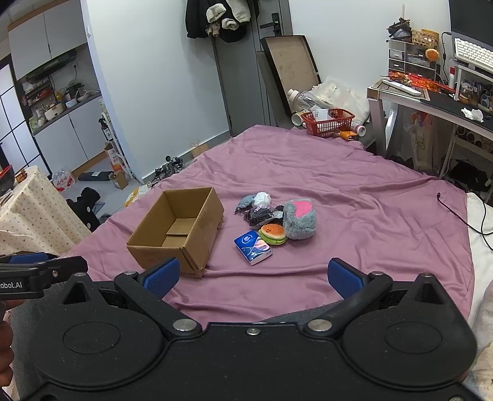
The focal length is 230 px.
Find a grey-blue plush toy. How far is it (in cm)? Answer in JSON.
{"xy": [300, 223], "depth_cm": 43.0}
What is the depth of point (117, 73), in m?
1.12
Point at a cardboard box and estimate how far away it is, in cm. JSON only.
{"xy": [180, 226], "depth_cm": 57.7}
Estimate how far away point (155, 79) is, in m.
1.33
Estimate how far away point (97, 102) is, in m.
1.91
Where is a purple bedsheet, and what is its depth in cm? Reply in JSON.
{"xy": [380, 217], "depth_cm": 47.2}
